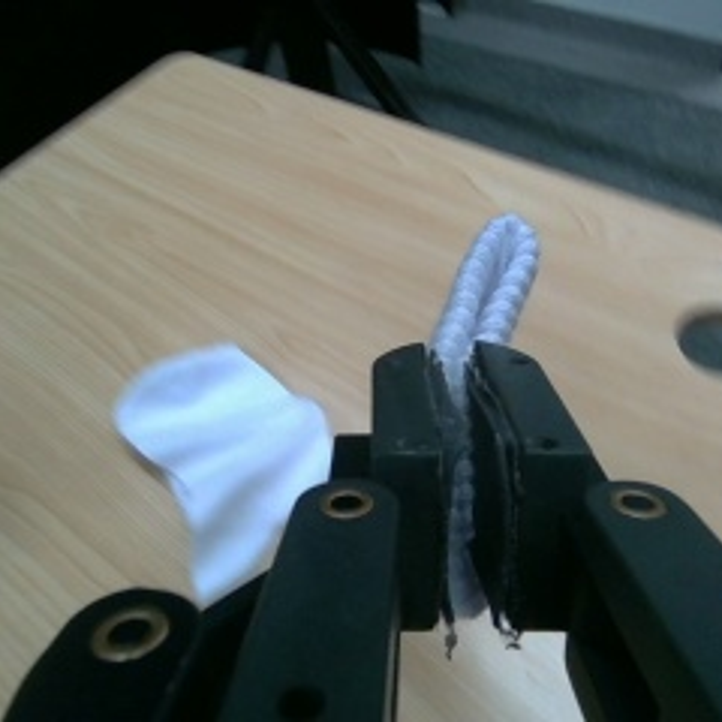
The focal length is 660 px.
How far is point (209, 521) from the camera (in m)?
0.333
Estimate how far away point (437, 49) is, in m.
1.684
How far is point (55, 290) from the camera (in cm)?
45.4
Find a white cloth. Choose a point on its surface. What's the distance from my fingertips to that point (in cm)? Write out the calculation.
Where the fingertips would meet: at (444, 398), depth ≈ 11.2 cm
White cloth: at (233, 434), depth ≈ 36.7 cm
Ahead = object depth - fingertip depth = 36.7 - 11.2 = 25.5 cm
Right of the fingertips ≈ -9.8 cm
Down from the fingertips ≈ 3.5 cm
Distance = sqrt(ahead^2 + right^2 + down^2) = sqrt(25.5^2 + (-9.8)^2 + 3.5^2) = 27.5 cm
